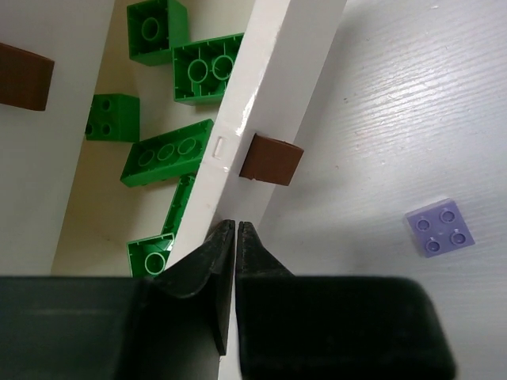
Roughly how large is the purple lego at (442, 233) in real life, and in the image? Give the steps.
Physical span ≈ 3.4 cm
Endpoints: (429, 205), (450, 251)
Span in pixels = sqrt((450 - 429)^2 + (251 - 205)^2) = 51 px
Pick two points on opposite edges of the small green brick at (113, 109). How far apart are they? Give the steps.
Physical span ≈ 2.9 cm
Endpoints: (112, 140), (114, 93)
Span in pixels = sqrt((114 - 112)^2 + (140 - 93)^2) = 47 px
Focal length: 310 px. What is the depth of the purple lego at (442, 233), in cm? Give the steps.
Distance = focal length * physical span / span in pixels = 310 * 3.4 / 51 = 20.7 cm
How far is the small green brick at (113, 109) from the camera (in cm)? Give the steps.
Distance = focal length * physical span / span in pixels = 310 * 2.9 / 47 = 19.1 cm
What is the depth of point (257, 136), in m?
0.130
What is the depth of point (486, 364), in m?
0.223
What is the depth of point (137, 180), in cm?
19.9
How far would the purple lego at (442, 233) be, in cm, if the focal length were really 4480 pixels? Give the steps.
Distance = focal length * physical span / span in pixels = 4480 * 3.4 / 51 = 298.7 cm
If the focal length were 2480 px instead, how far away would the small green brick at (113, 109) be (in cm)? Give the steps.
Distance = focal length * physical span / span in pixels = 2480 * 2.9 / 47 = 153.0 cm
